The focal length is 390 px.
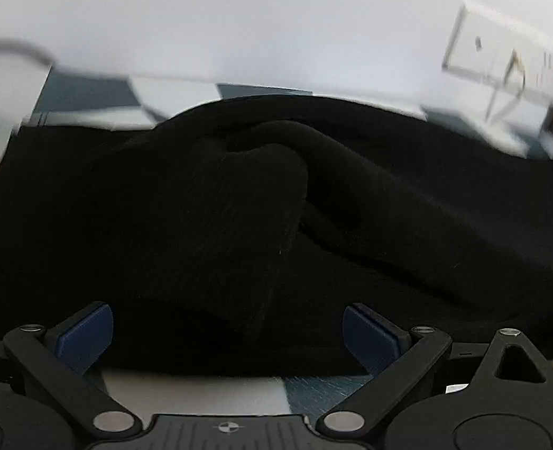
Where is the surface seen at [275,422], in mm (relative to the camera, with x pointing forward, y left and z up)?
(62, -1, -34)

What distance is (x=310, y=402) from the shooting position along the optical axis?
191 millimetres

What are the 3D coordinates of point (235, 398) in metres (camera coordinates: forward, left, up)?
(0.183, 0.018, -0.087)

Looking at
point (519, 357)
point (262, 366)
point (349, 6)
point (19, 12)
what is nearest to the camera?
point (519, 357)

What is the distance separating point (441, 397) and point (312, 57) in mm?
405

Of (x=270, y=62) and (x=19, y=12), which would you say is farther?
(x=270, y=62)

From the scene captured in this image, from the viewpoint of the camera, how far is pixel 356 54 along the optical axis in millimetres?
415

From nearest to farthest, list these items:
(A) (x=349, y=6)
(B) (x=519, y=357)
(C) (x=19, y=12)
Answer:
(B) (x=519, y=357)
(C) (x=19, y=12)
(A) (x=349, y=6)

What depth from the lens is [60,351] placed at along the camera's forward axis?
89 millimetres

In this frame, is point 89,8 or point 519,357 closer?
point 519,357

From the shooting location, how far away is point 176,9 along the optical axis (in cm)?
33.6

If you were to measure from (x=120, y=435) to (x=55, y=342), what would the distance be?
46 millimetres

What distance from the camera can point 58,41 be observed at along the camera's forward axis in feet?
1.059

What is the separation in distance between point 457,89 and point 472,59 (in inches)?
1.93

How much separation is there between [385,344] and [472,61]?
1.582ft

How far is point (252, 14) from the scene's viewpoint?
36.0cm

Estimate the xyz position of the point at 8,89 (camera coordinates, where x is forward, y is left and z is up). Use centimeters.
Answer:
(29.7, 25.4, 13.0)

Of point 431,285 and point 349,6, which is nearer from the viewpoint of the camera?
point 431,285

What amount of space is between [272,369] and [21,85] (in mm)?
337

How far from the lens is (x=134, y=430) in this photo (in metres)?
0.057

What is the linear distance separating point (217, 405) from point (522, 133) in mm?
591

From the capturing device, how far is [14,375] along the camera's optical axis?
2.93 inches

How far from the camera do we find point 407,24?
0.398 meters
